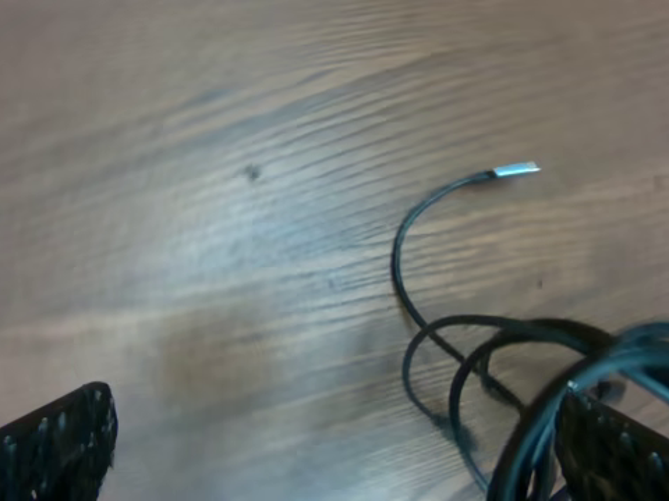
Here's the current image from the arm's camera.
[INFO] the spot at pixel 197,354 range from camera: 27.3 centimetres
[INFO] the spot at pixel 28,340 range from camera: 25.8 centimetres
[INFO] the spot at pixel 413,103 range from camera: 31.7 centimetres
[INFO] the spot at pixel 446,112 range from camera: 32.1 centimetres
